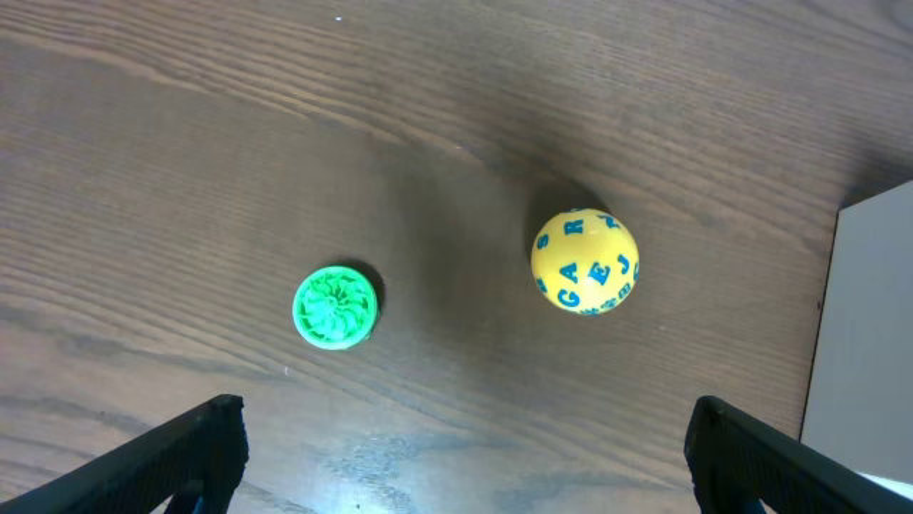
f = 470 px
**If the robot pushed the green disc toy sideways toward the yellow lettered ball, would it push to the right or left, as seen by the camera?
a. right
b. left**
a.

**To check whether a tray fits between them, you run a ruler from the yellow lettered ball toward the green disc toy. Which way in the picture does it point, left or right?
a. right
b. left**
b.

